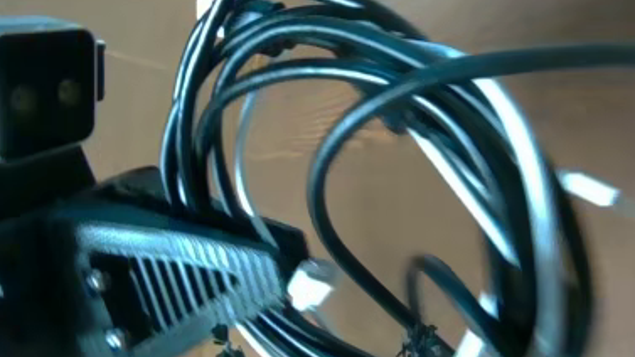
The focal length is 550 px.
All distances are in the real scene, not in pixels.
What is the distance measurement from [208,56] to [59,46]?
5.9 cm

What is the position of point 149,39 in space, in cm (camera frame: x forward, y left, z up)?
(90.0, 27.7, 22.8)

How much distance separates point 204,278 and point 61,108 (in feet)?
0.262

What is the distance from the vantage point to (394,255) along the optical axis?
464mm

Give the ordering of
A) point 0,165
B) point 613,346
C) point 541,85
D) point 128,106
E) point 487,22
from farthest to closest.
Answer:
point 128,106 → point 487,22 → point 541,85 → point 613,346 → point 0,165

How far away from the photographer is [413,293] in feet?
1.400

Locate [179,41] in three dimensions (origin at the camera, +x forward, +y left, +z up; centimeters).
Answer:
(92.0, 23.2, 23.0)

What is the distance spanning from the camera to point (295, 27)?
0.500 ft

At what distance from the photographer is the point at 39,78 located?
177 mm

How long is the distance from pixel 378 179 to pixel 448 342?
0.606 ft

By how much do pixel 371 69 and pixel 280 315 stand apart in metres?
0.080

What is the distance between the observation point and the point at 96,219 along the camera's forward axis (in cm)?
17.3

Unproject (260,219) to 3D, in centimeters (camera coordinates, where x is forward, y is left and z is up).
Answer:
(17.3, 1.8, -1.3)

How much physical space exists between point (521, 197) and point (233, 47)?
8.9 cm

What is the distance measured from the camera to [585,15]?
0.333 meters

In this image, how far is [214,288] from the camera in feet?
0.545

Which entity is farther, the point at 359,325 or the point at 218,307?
the point at 359,325

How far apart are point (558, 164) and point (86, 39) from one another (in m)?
0.265

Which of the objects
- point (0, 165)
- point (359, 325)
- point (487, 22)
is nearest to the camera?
point (0, 165)

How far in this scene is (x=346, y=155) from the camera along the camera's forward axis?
58.9 centimetres

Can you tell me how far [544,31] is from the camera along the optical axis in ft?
1.183

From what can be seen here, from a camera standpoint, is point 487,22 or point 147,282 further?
point 487,22

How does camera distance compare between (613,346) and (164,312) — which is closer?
(164,312)
